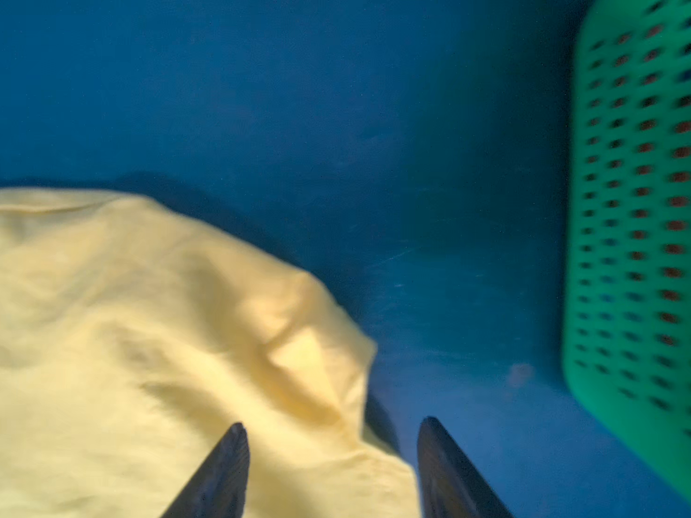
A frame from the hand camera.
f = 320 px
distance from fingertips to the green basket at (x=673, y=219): 129 mm
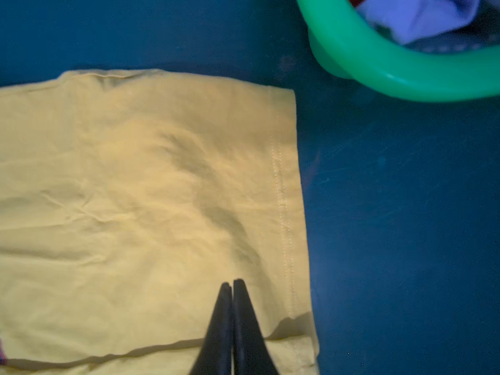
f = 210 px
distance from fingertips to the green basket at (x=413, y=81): 121 mm
